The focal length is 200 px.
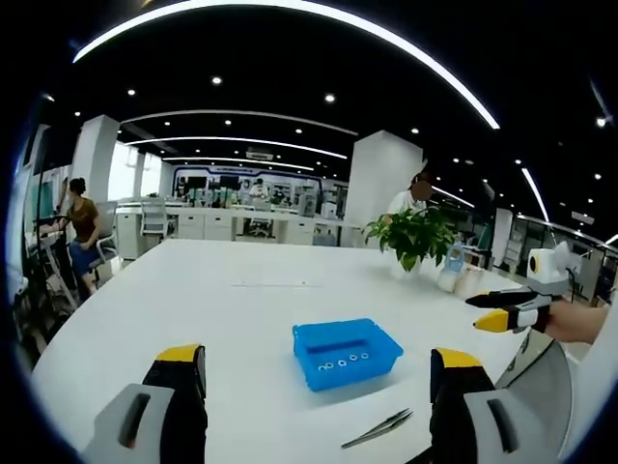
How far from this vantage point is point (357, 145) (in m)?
3.484

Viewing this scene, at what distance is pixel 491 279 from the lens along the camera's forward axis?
1012mm

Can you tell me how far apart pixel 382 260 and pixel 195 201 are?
5.349m

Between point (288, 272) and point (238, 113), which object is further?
point (238, 113)

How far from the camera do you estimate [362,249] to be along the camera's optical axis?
4.421 ft

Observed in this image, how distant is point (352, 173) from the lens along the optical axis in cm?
361.4

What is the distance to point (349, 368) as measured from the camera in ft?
0.859

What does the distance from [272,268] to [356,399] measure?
1.971ft

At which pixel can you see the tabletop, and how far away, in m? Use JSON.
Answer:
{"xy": [233, 309], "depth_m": 0.448}

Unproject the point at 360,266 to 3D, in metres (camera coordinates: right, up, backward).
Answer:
(0.193, -0.077, -0.971)

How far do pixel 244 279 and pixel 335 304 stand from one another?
1.003ft

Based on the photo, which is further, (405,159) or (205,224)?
(405,159)

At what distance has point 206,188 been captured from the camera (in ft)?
15.627

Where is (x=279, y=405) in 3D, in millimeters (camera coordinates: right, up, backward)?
(-58, -218, -222)

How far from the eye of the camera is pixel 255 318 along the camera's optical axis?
0.434 m

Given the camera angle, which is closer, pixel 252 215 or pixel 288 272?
pixel 288 272

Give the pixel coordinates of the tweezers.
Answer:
[379, 427]

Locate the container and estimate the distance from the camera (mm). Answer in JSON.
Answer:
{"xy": [347, 351], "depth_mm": 361}

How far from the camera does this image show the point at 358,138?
3.557 metres

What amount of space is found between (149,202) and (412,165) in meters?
4.128
